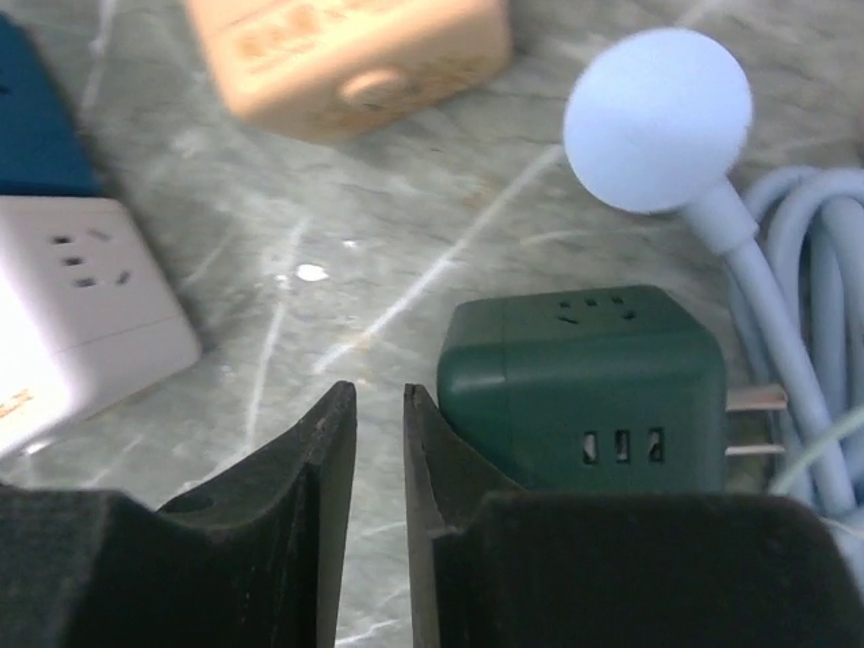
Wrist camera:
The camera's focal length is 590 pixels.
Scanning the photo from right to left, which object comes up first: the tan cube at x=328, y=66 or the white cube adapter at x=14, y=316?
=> the tan cube
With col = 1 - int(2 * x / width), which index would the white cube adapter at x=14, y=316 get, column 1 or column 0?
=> column 1
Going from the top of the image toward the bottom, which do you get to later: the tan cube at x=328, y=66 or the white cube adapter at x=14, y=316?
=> the white cube adapter
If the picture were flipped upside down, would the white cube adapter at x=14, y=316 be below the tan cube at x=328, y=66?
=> no
